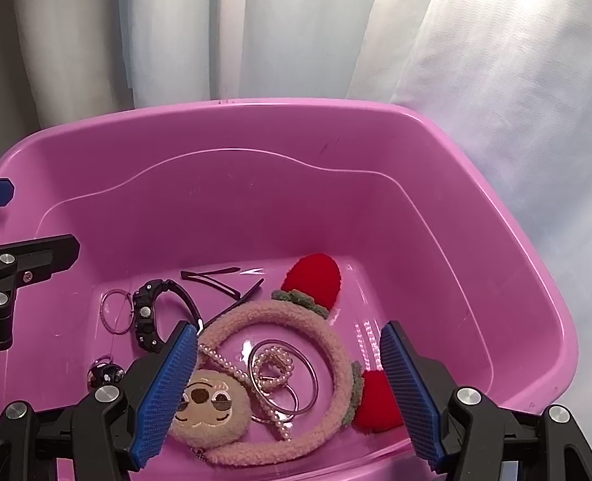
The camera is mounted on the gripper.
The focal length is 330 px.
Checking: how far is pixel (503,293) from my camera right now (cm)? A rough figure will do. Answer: 19
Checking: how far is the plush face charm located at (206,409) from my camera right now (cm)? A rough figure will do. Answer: 22
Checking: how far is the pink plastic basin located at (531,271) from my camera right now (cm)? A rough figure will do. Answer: 16
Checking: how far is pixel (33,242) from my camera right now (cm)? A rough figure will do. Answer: 12
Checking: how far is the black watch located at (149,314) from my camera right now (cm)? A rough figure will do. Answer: 26
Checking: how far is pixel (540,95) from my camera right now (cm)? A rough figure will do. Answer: 15
